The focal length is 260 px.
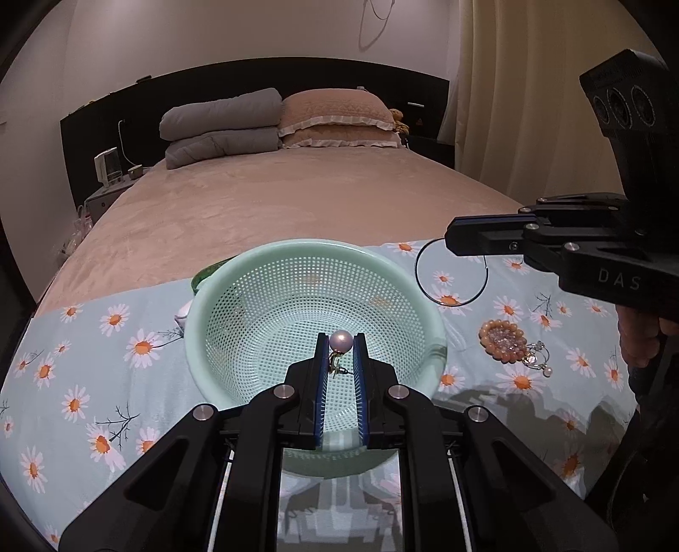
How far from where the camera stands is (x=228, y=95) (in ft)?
4.003

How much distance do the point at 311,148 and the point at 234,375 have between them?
4.137 feet

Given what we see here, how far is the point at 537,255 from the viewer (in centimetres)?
9.2

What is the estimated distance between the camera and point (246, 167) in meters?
0.879

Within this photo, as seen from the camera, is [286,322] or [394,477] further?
[286,322]

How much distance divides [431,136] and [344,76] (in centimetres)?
84.5

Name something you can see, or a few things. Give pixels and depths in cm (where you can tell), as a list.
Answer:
- pearl earring [341, 341]: 12.3 cm
- thin hoop earring [452, 271]
- beaded orange bracelet [503, 337]
- daisy-print light blue cloth [106, 360]
- mint green mesh basket [237, 297]
- tan bed [276, 203]: 56.9 cm

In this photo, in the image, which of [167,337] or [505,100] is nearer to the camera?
[167,337]

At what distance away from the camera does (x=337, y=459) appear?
173mm

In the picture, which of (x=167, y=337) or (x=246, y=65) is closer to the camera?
(x=167, y=337)

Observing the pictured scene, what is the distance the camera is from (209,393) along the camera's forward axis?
13.8 cm

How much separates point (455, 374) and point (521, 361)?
4.05 inches

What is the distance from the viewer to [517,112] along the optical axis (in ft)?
3.376

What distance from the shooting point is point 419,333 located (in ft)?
0.714

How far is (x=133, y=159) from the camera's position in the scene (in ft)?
3.901

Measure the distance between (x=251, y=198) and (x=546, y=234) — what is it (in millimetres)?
631

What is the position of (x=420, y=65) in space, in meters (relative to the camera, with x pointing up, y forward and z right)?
(1.646, 1.461, 0.638)

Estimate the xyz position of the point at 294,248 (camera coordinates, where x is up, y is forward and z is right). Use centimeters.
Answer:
(3.0, 27.0, -4.6)
